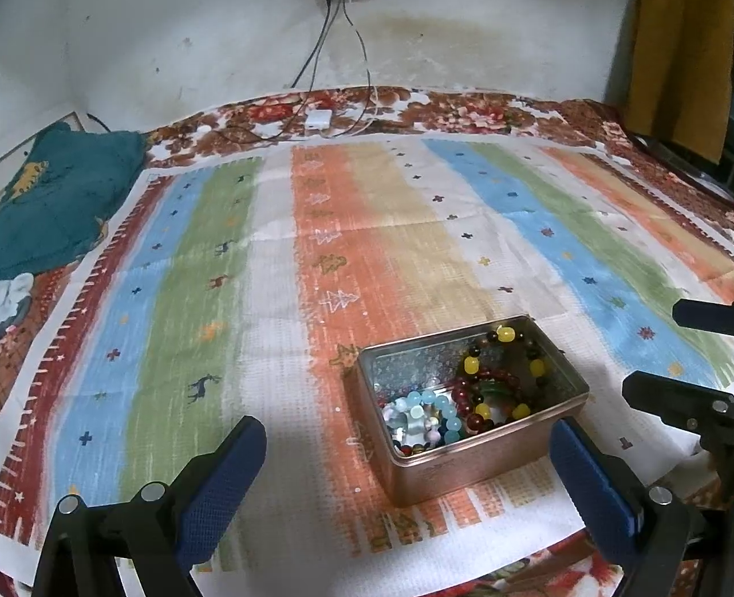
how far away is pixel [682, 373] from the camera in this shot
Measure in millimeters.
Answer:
265 millimeters from the camera.
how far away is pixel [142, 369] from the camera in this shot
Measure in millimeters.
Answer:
307 millimeters from the camera.
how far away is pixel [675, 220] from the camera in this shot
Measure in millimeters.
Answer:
580 millimeters from the camera.
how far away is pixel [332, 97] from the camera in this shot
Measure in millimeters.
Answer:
998 millimeters from the camera.
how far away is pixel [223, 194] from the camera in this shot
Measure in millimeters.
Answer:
611 millimeters from the camera.
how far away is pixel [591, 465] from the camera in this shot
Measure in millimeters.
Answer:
70 millimeters from the camera.
